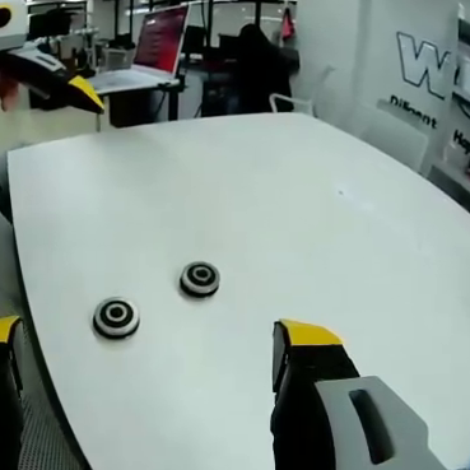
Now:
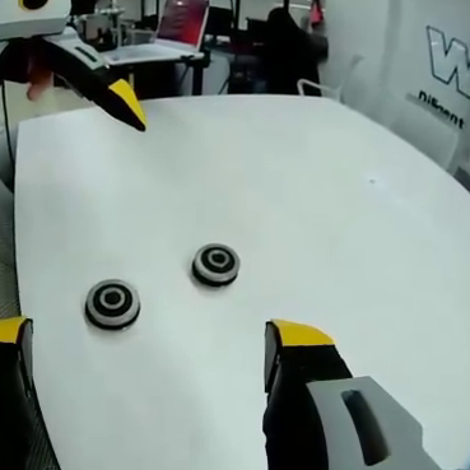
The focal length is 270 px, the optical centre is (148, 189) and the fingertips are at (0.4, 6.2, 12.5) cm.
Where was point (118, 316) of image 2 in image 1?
[122, 327]
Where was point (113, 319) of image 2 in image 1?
[118, 329]
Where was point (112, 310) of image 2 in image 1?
[117, 322]
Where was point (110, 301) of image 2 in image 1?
[114, 315]
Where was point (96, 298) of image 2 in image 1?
[102, 313]
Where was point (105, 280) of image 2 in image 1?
[108, 298]
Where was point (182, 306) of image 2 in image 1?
[173, 316]
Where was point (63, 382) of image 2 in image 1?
[80, 386]
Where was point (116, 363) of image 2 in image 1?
[122, 369]
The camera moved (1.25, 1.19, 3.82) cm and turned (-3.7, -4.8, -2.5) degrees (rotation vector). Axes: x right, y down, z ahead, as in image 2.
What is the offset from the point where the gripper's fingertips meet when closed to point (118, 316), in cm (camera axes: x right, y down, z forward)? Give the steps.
Same point in image 1: (122, 327)
Lens distortion: too large to triangulate
Depth ≈ 18.4 cm
Right of the camera ≈ -2.2 cm
Down from the camera ≈ 9.5 cm
Offset = (right, down, depth) − fingertips = (-2.2, 9.5, 18.4) − (0.4, 6.2, 12.5) = (-2.6, 3.3, 5.9) cm
If I closed now, would that point be between the fingertips? no
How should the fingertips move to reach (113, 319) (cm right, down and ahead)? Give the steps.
Same point in image 1: (118, 329)
Lens distortion: too large to triangulate
Depth ≈ 18.2 cm
Right of the camera ≈ -2.5 cm
Down from the camera ≈ 9.6 cm
Offset = (right, down, depth) − fingertips = (-2.5, 9.6, 18.2) − (0.4, 6.2, 12.5) = (-2.9, 3.4, 5.7) cm
If I closed now, would that point be between the fingertips? no
